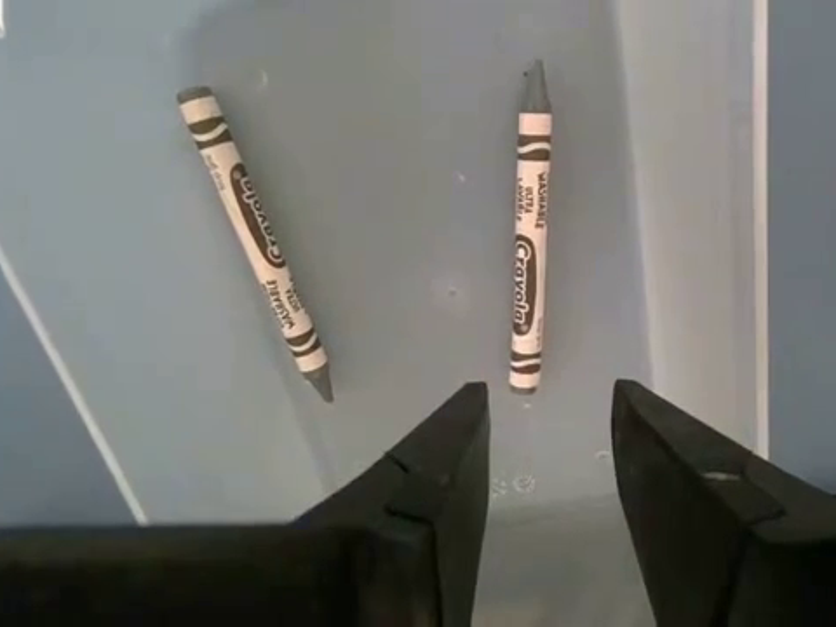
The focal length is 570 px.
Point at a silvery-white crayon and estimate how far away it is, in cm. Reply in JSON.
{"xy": [201, 112], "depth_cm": 14.0}
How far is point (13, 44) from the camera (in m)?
0.142
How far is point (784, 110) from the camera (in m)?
0.149
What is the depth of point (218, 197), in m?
0.156
